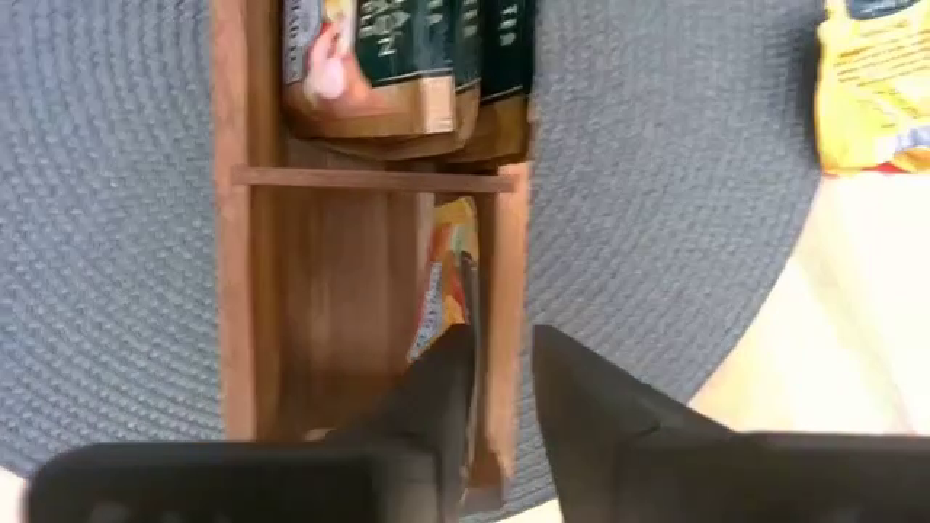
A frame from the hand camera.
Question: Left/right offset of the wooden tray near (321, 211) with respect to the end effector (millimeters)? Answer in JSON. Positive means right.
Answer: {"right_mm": -57}

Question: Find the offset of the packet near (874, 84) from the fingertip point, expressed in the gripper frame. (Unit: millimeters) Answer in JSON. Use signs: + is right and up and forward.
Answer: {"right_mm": 140, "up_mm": 57, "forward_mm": 87}

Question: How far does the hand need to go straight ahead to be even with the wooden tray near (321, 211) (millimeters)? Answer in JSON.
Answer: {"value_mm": 56}

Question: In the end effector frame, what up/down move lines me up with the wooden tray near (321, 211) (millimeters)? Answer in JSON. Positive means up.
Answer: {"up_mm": 17}

